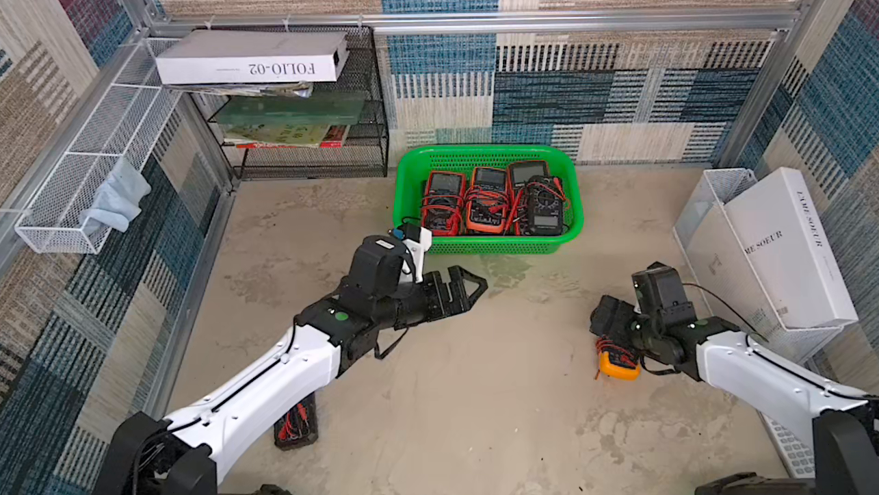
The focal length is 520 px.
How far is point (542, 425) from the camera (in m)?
0.863
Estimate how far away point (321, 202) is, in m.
1.175
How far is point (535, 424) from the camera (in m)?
0.867
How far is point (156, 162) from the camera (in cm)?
99.6
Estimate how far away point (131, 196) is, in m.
0.726
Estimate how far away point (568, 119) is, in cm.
117.3
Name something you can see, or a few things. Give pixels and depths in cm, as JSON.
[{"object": "red ANENG multimeter", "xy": [523, 172], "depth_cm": 108.5}, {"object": "black wire shelf rack", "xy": [369, 146], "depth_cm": 103.4}, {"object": "green book on shelf", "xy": [264, 119], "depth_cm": 96.4}]
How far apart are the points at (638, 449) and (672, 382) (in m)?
0.140
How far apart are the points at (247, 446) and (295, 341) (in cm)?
11.2
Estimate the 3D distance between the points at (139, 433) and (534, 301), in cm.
71.8
